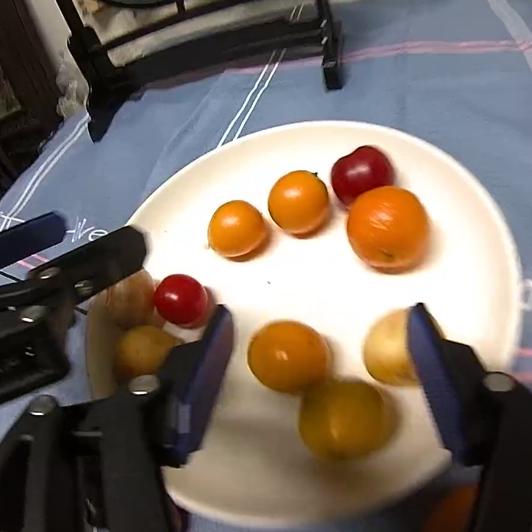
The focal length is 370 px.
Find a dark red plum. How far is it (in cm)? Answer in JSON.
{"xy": [362, 173], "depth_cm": 21.3}
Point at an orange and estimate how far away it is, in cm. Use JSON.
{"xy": [288, 355], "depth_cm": 15.4}
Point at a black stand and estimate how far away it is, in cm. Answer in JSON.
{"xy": [221, 42], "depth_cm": 40.9}
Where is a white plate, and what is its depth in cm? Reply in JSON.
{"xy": [471, 210], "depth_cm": 19.5}
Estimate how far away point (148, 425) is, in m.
0.064
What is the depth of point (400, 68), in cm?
35.0
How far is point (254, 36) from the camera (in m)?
0.401
